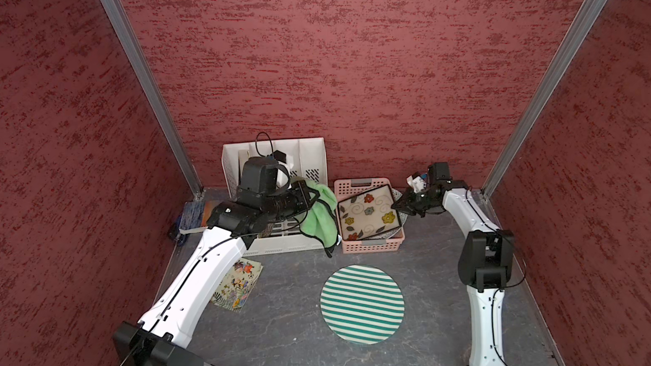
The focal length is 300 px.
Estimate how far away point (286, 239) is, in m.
0.98
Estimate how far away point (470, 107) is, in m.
0.99
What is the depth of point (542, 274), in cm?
96.1
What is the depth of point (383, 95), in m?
0.95
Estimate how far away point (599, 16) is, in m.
0.76
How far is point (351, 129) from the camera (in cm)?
105.5
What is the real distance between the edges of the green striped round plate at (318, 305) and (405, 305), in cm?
26.3
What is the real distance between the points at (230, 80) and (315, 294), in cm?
70.7
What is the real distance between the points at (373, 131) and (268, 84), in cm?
37.7
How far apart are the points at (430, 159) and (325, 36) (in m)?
0.58
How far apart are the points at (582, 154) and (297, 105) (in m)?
0.82
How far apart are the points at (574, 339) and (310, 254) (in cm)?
79.3
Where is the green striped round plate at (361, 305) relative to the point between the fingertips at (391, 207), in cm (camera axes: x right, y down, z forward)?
-11.9, 30.0, -12.4
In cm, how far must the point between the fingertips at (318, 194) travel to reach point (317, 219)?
6.5
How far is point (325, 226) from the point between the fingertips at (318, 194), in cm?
8.5
